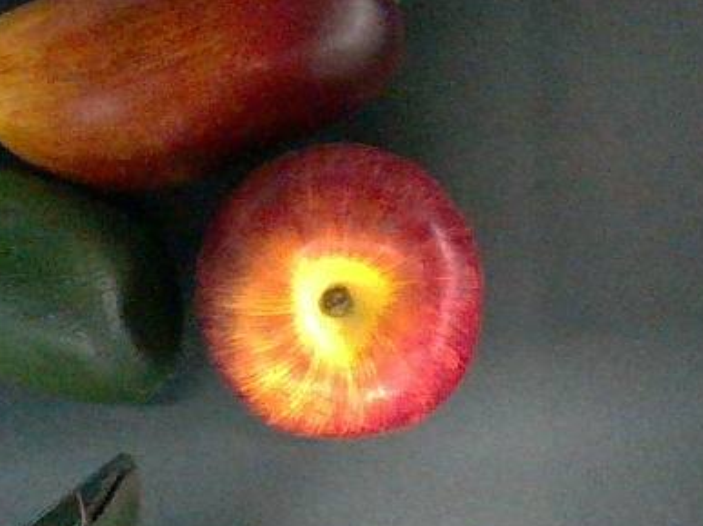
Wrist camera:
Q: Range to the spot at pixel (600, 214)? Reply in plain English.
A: About 24.3cm.
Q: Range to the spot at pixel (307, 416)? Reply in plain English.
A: About 17.3cm.
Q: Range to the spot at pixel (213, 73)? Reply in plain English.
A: About 19.2cm.
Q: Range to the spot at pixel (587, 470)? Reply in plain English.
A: About 23.8cm.
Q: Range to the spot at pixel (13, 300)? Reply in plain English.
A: About 18.5cm.
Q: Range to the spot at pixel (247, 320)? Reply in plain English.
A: About 17.0cm.
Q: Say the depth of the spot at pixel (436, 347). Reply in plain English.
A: About 17.3cm.
